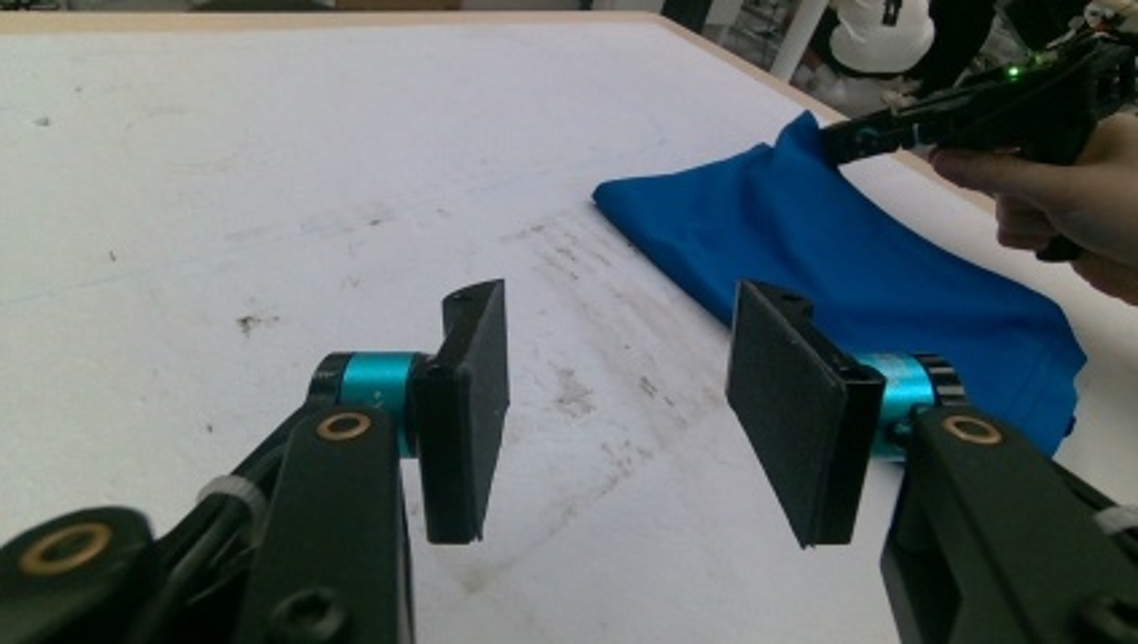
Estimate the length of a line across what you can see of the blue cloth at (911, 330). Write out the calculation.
True size ≈ 22.7 cm
Endpoints: (699, 166), (1058, 444)
Size in the image = √((1058 - 699)² + (444 - 166)²) = 454 px
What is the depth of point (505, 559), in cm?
16.5
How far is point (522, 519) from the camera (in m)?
0.175
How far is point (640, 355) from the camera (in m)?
0.238
